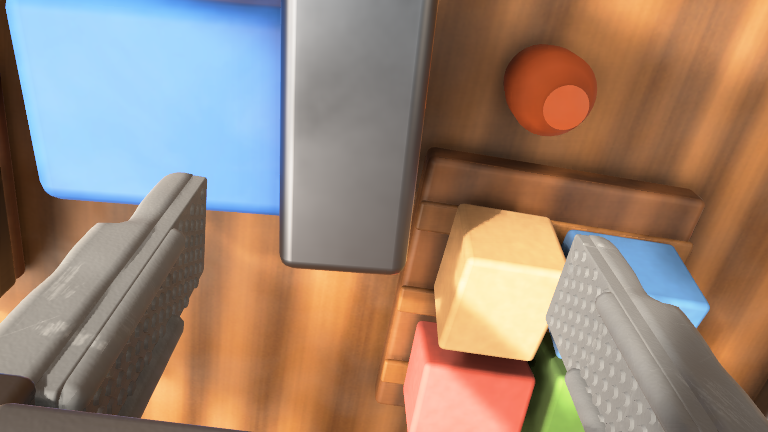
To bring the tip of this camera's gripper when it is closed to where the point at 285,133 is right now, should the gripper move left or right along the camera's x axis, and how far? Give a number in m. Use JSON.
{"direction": "left", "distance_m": 0.035}

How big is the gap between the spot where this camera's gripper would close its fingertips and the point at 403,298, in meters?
0.153

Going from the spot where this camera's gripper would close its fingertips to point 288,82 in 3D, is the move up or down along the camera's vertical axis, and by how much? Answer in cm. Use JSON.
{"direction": "up", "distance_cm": 5.3}

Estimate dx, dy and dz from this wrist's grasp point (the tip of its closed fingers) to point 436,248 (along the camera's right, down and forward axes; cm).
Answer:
(2.6, 0.7, 14.0)

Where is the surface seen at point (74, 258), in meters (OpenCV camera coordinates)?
(-0.055, 0.008, 0.103)

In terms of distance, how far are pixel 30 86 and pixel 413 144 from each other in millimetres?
136

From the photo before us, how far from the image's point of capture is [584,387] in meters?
0.131

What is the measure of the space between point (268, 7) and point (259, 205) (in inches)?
2.87

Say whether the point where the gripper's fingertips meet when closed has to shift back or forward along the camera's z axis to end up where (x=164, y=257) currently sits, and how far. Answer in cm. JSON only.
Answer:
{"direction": "back", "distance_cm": 4.3}

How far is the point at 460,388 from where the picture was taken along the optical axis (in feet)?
0.904

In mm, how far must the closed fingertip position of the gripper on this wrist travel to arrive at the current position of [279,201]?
75

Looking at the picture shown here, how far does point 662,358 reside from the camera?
10.7cm

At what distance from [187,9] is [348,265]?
0.348 feet

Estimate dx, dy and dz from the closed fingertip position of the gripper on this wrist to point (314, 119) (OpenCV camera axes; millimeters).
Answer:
(-24, -42, 42)

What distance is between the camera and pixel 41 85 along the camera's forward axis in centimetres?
20.2

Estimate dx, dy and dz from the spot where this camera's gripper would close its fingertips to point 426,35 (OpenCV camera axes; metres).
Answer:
(0.013, -0.067, 0.030)

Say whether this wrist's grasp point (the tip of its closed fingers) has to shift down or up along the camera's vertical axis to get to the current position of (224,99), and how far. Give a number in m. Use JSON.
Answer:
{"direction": "up", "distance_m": 0.051}

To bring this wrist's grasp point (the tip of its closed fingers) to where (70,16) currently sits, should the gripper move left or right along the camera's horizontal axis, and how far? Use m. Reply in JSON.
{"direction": "left", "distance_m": 0.105}

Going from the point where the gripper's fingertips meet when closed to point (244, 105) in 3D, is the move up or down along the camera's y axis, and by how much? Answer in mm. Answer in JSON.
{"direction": "up", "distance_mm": 49}

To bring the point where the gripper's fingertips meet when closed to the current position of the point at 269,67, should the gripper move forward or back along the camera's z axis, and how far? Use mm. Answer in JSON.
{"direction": "forward", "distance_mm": 47}
